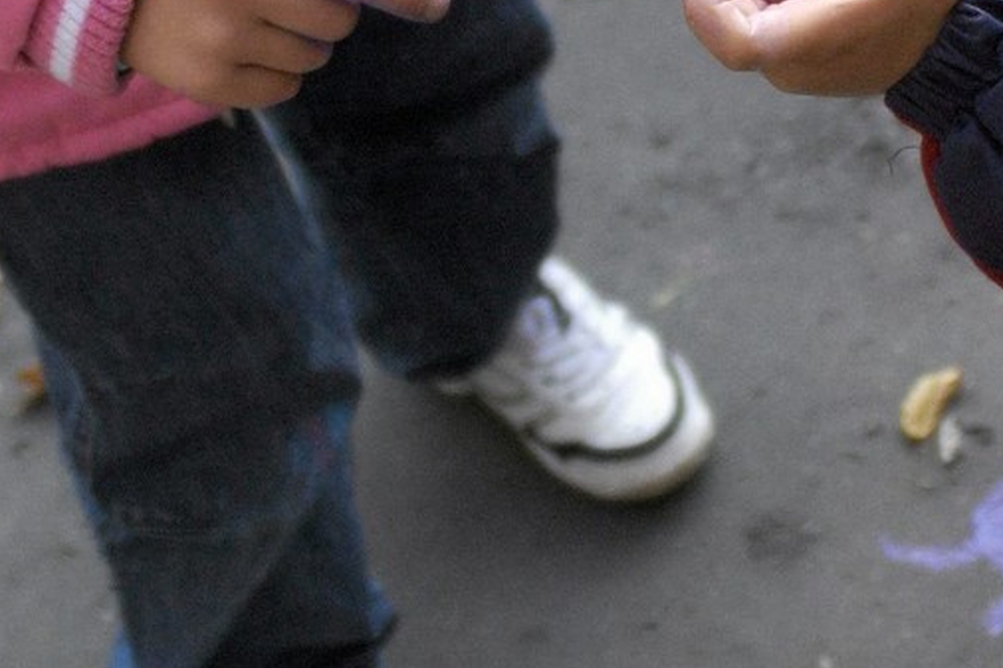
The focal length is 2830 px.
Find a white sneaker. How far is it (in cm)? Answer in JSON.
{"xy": [595, 393], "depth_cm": 132.7}
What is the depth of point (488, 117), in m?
1.235
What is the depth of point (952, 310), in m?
1.379
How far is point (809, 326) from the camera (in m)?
1.395
